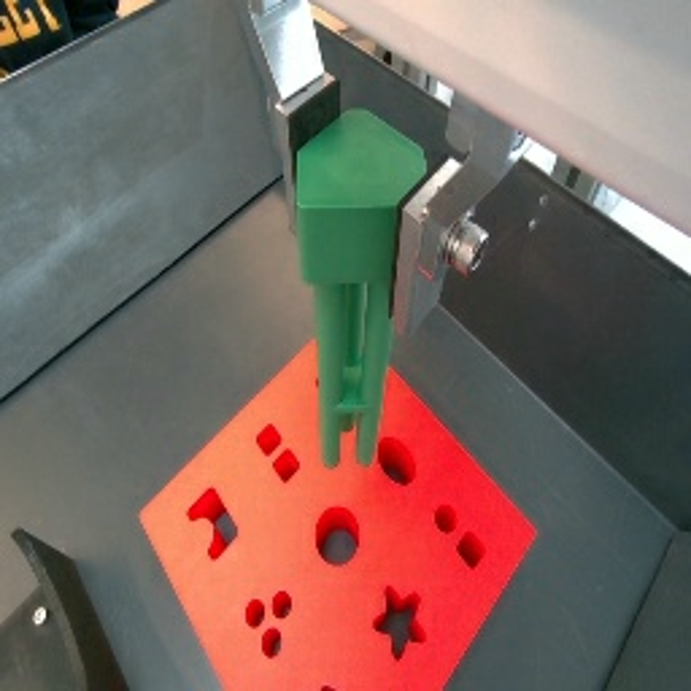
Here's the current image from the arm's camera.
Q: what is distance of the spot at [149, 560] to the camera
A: about 37.6 centimetres
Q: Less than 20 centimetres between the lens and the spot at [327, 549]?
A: nope
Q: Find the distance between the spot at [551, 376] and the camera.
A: about 41.5 centimetres
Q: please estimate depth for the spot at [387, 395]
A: about 38.4 centimetres
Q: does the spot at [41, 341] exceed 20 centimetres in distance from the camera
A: yep
